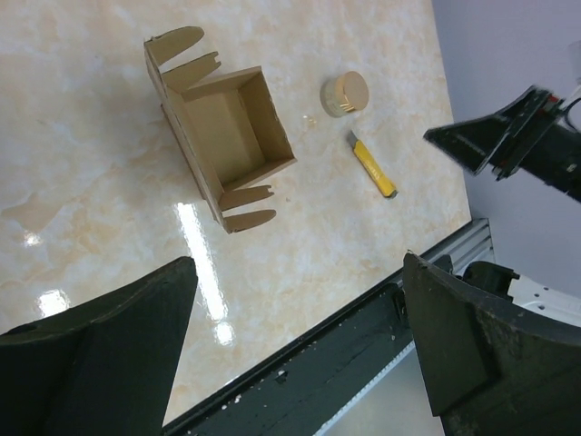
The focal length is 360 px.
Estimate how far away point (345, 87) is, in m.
0.490
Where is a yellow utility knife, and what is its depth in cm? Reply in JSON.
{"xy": [384, 183], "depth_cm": 59.7}
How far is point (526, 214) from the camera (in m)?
0.798
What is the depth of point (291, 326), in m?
0.475
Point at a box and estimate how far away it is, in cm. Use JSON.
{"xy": [229, 131], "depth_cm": 42.5}
